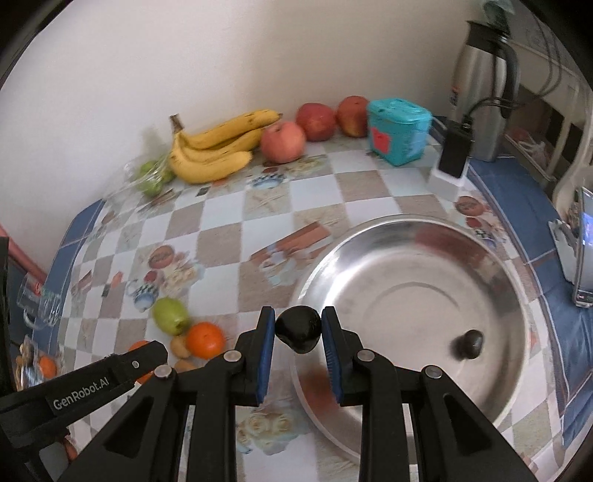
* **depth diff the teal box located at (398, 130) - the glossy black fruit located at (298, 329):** 133 mm
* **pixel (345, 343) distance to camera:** 85 mm
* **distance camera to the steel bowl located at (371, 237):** 213 mm
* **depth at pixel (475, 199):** 243 mm
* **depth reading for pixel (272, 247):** 259 mm
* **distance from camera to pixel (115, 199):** 372 mm
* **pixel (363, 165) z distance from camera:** 311 mm
